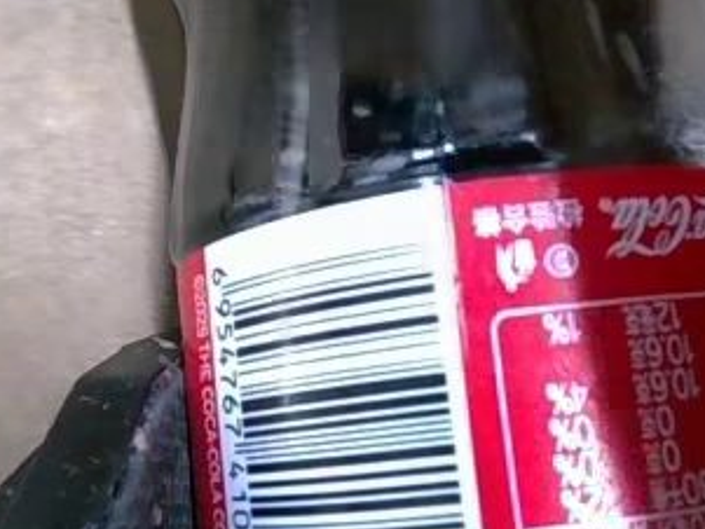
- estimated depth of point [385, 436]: 6.9 cm
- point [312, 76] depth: 8.0 cm
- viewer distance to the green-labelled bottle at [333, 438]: no green-labelled bottle visible
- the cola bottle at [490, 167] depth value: 7.2 cm
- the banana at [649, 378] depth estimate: not in this picture
